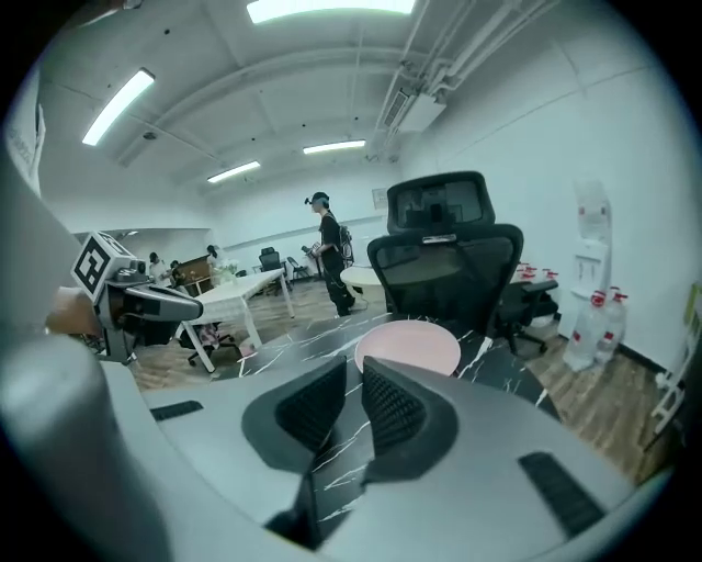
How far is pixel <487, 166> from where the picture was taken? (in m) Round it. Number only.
1.5

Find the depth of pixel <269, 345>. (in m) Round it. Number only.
0.5

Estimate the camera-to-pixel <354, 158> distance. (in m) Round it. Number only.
3.9

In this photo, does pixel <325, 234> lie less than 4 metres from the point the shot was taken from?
Yes.

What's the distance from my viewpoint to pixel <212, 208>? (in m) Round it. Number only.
4.0

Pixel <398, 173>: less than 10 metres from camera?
Yes.

